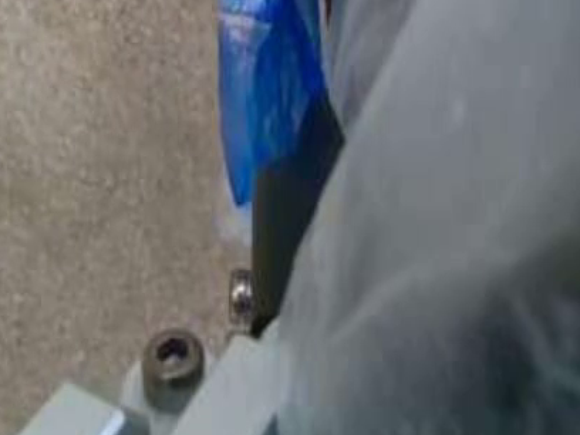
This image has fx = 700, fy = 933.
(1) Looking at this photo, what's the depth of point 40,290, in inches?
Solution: Somewhere near 11 in.
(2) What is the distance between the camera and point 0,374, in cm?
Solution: Point 0,374 sits about 29 cm away.
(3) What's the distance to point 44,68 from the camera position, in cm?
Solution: Close to 29 cm.
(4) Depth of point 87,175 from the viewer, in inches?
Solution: Maybe 12 in.
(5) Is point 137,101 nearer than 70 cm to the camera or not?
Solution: yes
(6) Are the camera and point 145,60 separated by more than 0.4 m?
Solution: no
